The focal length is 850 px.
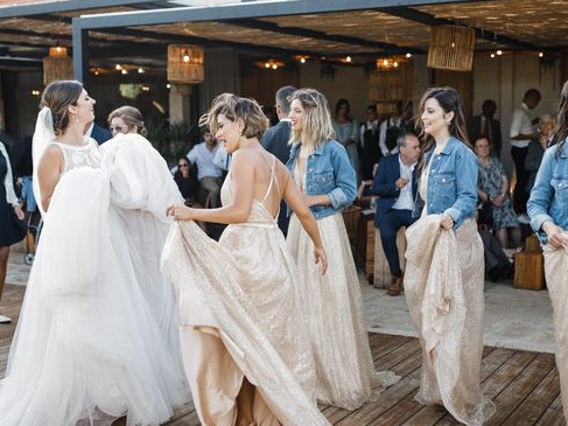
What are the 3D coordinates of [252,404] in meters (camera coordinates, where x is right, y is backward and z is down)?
(-0.16, -4.29, 0.97)

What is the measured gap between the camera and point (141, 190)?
5.16 meters

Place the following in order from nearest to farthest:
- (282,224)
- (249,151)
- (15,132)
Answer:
(249,151) < (282,224) < (15,132)

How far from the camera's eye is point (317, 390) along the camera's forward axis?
17.1 feet

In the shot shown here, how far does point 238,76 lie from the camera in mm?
15485

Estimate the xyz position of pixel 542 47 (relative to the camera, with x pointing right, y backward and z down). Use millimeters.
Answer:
(3895, -12592, -2492)

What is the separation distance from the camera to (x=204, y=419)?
13.7ft

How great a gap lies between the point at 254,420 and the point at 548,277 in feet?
5.41

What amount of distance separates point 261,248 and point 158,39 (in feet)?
25.9

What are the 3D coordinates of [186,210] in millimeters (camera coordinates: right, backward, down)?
(-477, -4149, -11)

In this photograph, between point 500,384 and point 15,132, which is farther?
point 15,132

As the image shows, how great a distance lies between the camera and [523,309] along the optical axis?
7.81 meters

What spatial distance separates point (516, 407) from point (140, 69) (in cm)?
1338

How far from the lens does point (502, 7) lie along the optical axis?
7857mm

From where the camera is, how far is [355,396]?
516 cm

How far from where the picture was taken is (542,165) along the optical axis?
438 cm

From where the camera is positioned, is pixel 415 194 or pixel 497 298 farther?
pixel 497 298

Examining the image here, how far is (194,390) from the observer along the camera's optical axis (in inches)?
163

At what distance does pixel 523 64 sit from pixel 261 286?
1100cm

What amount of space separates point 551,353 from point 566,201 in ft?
7.87

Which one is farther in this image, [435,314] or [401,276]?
[401,276]

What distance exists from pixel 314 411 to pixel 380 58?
9460 millimetres

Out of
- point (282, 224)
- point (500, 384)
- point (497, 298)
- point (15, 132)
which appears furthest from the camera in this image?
point (15, 132)
